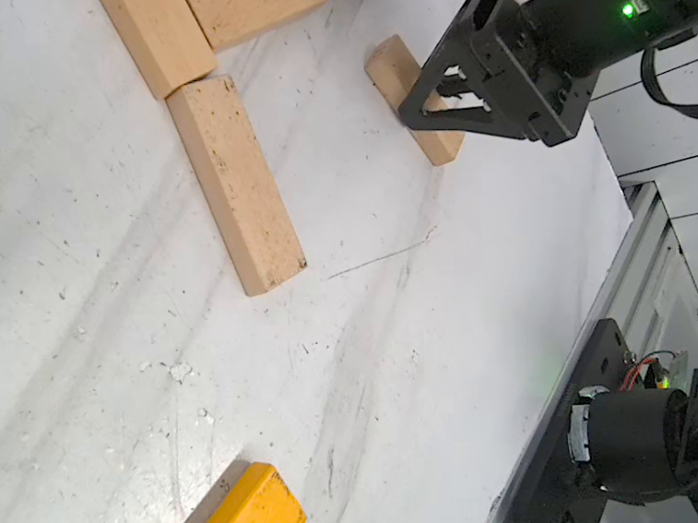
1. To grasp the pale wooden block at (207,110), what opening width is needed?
I'd say 32 mm.
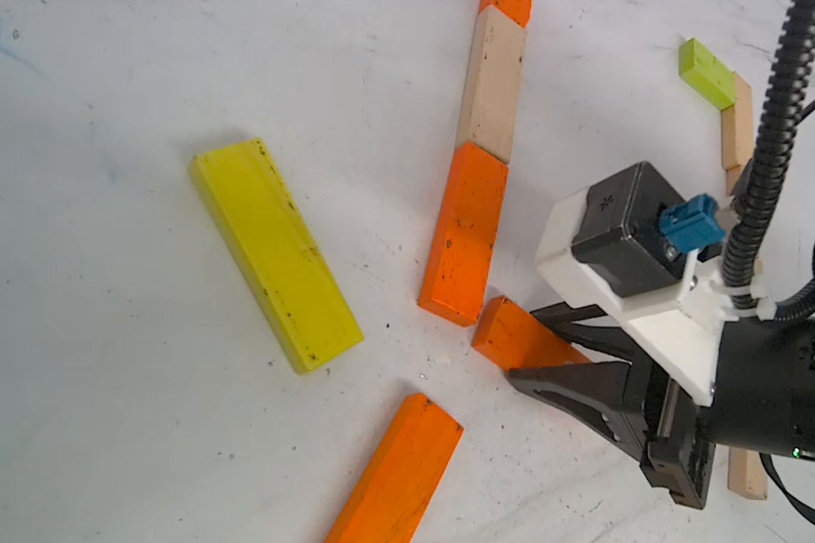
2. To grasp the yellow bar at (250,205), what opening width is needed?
I'd say 29 mm.
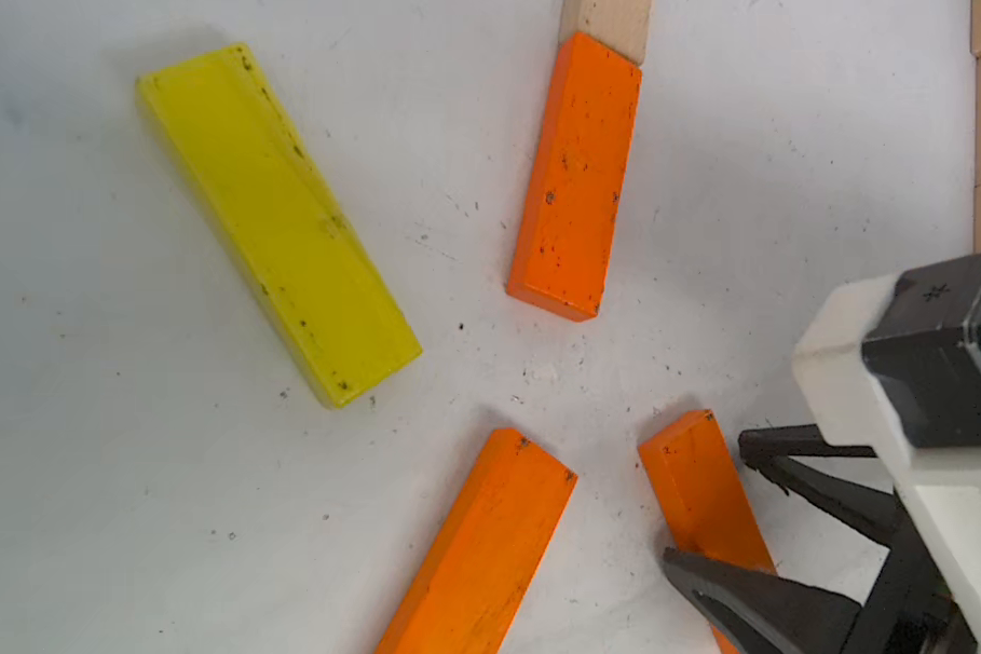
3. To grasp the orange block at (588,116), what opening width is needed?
I'd say 32 mm.
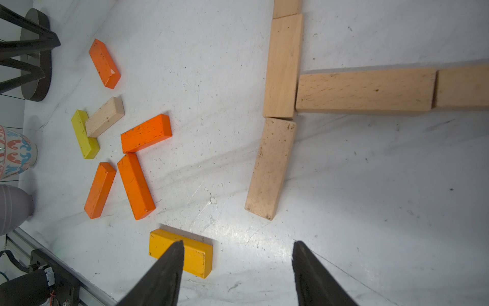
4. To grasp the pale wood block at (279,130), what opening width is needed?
I'd say 30 mm.
